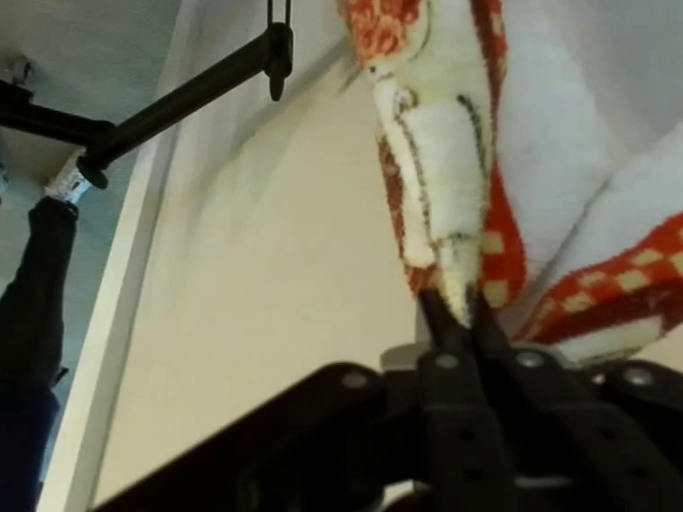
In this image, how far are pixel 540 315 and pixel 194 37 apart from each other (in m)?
1.019

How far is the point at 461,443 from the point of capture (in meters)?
0.096

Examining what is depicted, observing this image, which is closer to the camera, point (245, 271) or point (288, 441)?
point (288, 441)

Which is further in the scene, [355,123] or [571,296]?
[355,123]

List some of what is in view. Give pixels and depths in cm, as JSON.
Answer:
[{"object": "cloth", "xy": [435, 156], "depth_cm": 15.6}]

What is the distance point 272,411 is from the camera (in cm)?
11.2

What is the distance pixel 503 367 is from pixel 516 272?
0.042m

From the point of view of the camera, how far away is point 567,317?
161 millimetres

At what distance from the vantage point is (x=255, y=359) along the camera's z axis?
1.564 feet

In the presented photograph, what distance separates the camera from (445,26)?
0.160 m

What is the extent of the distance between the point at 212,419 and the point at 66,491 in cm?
19.5

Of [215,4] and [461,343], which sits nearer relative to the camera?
[461,343]

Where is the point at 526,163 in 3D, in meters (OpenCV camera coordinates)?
(0.048, -0.024, 0.172)

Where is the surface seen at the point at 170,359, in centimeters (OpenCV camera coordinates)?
(-15.2, 9.2, 58.7)

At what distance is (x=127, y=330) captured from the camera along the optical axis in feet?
2.261

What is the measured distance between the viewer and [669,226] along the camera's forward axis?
0.164 m

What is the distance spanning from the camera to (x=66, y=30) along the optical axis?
66.30 inches

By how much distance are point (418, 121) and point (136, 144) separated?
530 millimetres
